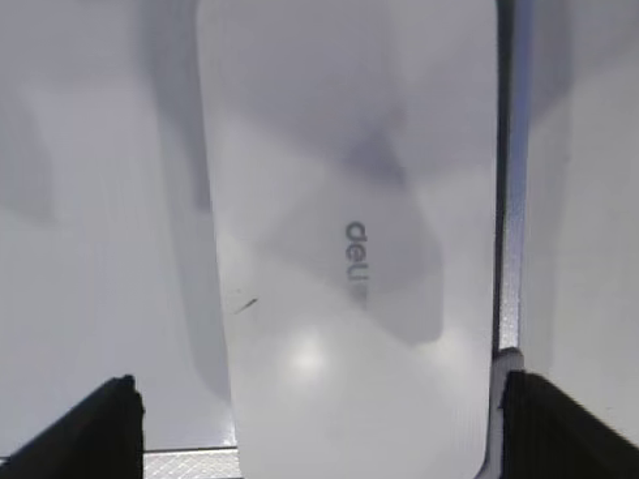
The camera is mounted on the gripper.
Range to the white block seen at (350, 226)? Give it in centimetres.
approximately 14.2 cm

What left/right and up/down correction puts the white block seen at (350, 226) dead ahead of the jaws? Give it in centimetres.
right: 0.7 cm; up: 2.5 cm

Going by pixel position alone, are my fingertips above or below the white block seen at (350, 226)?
below

